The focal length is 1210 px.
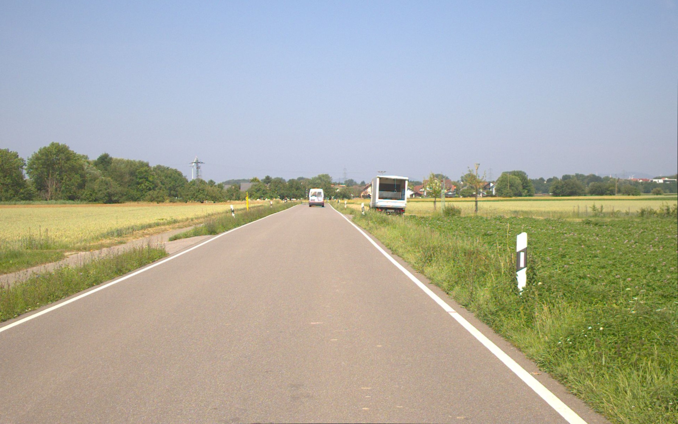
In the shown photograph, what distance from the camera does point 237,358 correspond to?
36.3 feet

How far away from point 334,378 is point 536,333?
3080mm

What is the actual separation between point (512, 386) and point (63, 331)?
634 centimetres

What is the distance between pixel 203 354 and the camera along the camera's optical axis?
1151cm

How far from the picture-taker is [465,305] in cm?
1673

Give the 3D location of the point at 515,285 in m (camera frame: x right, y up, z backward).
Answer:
(2.25, -0.97, -15.23)

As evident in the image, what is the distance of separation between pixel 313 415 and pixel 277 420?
0.30 metres

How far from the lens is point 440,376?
1021 centimetres

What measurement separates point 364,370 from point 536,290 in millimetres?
5036

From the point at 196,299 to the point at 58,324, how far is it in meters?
3.25

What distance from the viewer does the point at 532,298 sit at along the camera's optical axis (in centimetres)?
1322

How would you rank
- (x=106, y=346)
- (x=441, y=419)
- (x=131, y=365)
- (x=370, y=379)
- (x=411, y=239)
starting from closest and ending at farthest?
(x=441, y=419)
(x=370, y=379)
(x=131, y=365)
(x=106, y=346)
(x=411, y=239)

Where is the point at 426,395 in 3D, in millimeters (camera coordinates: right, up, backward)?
(684, -1414, -9189)

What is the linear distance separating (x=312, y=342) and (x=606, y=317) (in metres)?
3.04

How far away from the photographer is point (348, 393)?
926 centimetres

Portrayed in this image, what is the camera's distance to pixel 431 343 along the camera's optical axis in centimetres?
1235

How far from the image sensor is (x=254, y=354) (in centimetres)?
1137

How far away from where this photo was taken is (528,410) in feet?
28.3

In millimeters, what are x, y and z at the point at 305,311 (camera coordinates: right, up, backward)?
(-393, -1324, -15481)

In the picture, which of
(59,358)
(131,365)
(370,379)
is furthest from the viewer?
(59,358)

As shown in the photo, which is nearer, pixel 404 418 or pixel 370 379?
pixel 404 418

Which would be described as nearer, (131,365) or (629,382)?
(629,382)

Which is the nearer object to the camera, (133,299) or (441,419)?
(441,419)
